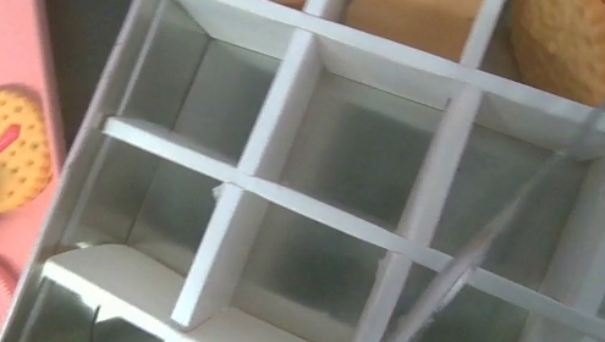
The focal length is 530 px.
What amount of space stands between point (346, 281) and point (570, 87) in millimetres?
90

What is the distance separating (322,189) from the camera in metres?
0.18

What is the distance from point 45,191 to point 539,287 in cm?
17.9

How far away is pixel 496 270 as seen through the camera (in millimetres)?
172

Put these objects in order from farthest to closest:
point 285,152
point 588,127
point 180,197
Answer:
point 180,197 > point 285,152 > point 588,127

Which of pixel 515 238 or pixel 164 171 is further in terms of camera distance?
pixel 164 171

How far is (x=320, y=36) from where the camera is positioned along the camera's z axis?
0.464ft

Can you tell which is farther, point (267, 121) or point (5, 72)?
point (5, 72)

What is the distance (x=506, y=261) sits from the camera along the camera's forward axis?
17.1cm

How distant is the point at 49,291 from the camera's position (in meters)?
0.15

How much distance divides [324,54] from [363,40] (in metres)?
0.02

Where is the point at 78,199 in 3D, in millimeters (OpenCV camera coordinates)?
(-66, 8, 153)

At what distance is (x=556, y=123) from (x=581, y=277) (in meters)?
0.04

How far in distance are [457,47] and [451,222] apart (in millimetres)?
57

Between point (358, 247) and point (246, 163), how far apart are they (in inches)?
2.33

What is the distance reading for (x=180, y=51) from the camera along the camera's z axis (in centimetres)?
17.2

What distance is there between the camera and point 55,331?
6.52 inches

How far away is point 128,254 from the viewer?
17.3 cm

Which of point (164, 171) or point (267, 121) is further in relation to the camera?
point (164, 171)

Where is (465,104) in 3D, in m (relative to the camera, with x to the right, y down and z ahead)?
(0.040, -0.017, 0.132)

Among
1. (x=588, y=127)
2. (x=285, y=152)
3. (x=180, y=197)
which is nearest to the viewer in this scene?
(x=588, y=127)

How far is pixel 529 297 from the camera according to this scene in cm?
12.6

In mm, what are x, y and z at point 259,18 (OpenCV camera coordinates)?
(-12, -42, 145)
